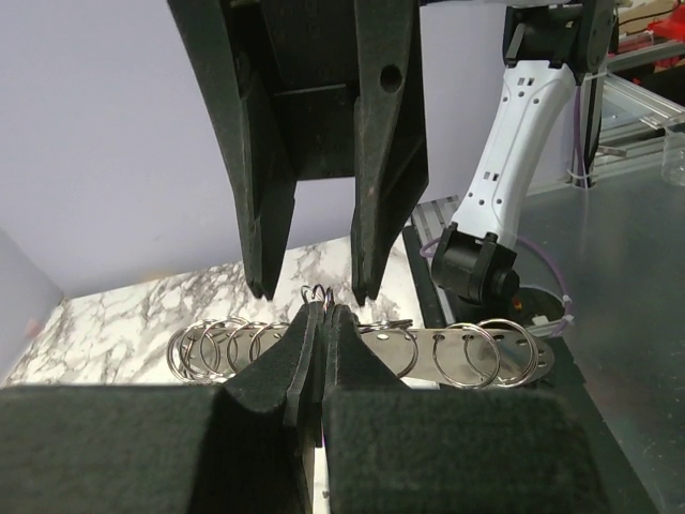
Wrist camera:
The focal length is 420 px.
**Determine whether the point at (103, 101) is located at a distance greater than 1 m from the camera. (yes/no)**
no

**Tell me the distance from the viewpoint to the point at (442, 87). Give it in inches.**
The depth of the point at (442, 87) is 25.9 in.

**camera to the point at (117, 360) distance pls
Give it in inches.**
Measured from the camera, the point at (117, 360) is 26.5 in away.

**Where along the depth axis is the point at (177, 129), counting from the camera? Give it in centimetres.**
The camera sees the point at (177, 129) at a depth of 67.9 cm.

